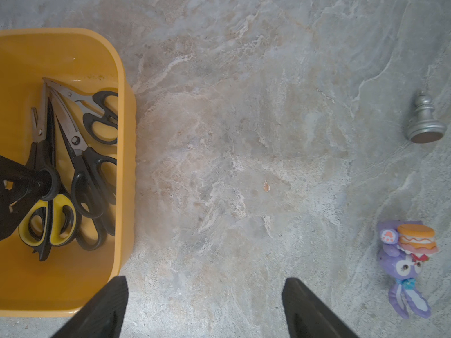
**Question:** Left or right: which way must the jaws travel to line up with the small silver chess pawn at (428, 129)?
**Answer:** Right for the small silver chess pawn at (428, 129).

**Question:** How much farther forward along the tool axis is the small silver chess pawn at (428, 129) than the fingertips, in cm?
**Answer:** That'd be 14.6 centimeters.

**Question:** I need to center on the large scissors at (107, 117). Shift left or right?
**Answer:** Going by the photo, left.

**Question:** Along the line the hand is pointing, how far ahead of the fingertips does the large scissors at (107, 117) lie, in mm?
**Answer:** Looks like 184 millimeters.

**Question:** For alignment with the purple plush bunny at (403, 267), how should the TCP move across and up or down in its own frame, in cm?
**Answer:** To center the purple plush bunny at (403, 267) on the tool axis, the gripper moves 20.2 centimeters to the right and 8.0 centimeters down.

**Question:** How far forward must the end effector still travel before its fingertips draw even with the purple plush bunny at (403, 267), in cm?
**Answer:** Looks like 7.8 centimeters.

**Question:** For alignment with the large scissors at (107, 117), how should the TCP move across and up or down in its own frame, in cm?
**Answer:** The alignment correction needed for the large scissors at (107, 117) in the gripper frame is 12.3 centimeters to the left and 3.9 centimeters up.

